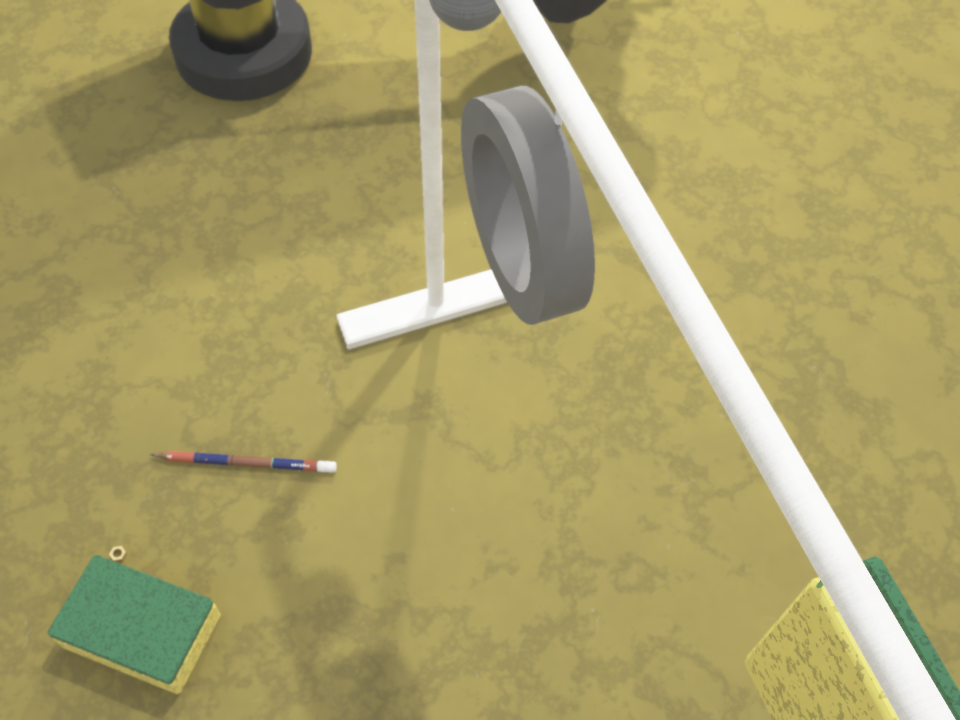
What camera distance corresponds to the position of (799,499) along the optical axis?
329mm

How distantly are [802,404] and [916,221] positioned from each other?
8.98 inches

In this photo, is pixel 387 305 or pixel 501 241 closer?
pixel 501 241

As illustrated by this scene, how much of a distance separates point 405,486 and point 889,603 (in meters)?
0.482

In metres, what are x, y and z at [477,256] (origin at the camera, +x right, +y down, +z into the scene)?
(-0.002, -0.088, 0.896)

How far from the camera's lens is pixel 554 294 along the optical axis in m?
0.463

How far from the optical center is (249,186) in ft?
3.058

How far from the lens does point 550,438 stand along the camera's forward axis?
31.69 inches

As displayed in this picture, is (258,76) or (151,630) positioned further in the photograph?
(258,76)

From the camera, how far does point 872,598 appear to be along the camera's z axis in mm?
312

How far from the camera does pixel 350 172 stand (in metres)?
0.943

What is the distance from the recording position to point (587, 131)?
0.410 meters

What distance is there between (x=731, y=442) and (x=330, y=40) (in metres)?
0.557

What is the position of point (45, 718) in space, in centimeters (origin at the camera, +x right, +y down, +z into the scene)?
(-28.6, 23.6, 68.9)

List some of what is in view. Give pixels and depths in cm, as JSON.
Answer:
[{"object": "sponge", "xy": [135, 623], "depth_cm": 69.3}]

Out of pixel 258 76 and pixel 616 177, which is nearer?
pixel 616 177

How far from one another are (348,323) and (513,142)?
422 mm

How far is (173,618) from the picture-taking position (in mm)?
695
